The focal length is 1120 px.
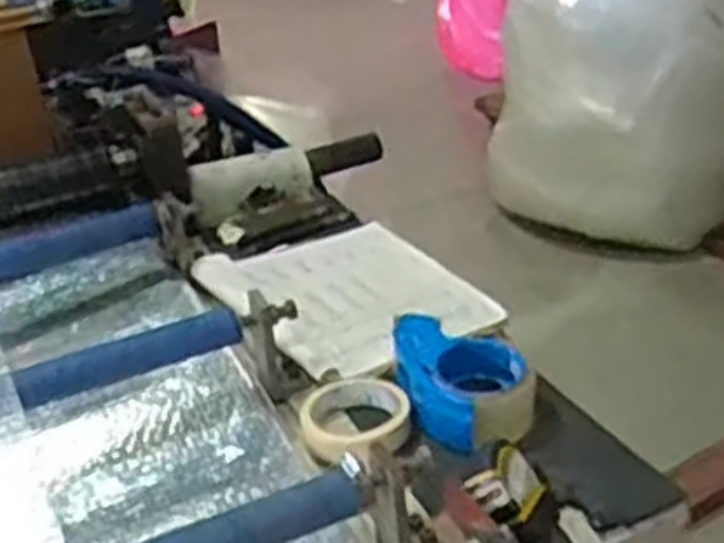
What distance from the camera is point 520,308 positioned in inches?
98.92

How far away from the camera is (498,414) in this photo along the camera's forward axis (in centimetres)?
94.3

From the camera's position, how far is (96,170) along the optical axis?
4.293ft

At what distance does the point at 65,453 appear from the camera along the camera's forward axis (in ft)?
3.270

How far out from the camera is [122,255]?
1.291m

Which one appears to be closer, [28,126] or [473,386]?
[473,386]

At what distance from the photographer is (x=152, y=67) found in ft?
4.644

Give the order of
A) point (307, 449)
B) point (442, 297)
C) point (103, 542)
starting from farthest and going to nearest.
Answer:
point (442, 297) > point (307, 449) > point (103, 542)

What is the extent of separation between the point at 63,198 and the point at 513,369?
0.592 meters

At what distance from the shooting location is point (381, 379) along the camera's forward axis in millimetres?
1014

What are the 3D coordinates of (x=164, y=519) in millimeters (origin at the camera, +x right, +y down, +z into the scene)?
(-156, 197, 903)

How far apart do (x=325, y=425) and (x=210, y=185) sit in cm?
47.7

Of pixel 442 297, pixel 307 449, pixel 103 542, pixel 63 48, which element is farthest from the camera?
pixel 63 48

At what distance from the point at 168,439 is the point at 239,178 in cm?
48.6

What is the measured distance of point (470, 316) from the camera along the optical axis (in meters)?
1.140

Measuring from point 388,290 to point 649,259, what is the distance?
183.8 centimetres

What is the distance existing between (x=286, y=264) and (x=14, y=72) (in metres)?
0.423

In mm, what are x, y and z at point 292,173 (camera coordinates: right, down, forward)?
(-87, -123, 1412)

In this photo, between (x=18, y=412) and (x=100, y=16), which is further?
(x=100, y=16)

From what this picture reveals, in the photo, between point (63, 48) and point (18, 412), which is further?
point (63, 48)

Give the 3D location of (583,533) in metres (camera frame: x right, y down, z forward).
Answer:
(0.171, 0.202, 0.852)

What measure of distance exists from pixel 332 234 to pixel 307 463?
41.3 centimetres

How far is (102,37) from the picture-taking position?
140.5 centimetres
